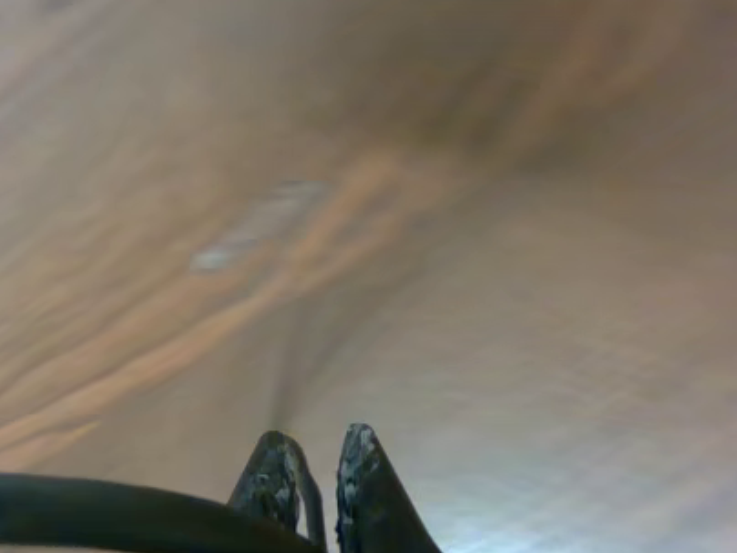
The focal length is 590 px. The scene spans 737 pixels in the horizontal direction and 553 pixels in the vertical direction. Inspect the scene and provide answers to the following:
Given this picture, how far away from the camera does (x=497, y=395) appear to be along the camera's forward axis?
0.265 meters

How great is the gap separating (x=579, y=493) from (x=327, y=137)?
196 mm

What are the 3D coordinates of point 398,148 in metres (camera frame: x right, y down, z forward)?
(0.014, -0.061, 0.287)

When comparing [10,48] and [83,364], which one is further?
[10,48]

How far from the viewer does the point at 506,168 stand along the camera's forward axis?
0.273m

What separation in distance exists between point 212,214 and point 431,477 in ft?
0.563

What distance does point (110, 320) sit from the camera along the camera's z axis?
325mm

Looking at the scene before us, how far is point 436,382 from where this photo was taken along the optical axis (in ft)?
0.893

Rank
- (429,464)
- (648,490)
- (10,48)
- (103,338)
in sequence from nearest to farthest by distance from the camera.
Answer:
(648,490) → (429,464) → (103,338) → (10,48)

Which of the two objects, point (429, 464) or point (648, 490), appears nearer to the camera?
point (648, 490)

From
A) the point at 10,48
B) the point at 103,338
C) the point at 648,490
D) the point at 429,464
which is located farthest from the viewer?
the point at 10,48

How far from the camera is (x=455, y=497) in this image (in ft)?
0.872

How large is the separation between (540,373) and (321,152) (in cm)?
14.6

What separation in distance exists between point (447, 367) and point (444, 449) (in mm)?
36

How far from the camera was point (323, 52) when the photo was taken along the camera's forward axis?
0.303 metres

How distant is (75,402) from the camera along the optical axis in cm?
32.7

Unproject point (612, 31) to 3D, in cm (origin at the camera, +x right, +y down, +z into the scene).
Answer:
(10.3, -10.5, 26.6)

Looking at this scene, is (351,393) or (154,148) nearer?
(351,393)

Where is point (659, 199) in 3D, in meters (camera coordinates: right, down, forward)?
(0.117, -0.031, 0.254)

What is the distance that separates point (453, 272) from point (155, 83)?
8.00 inches

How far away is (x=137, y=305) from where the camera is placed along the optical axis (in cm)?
32.1

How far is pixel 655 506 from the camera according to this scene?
24.5 centimetres

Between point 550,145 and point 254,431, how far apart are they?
19.4 cm
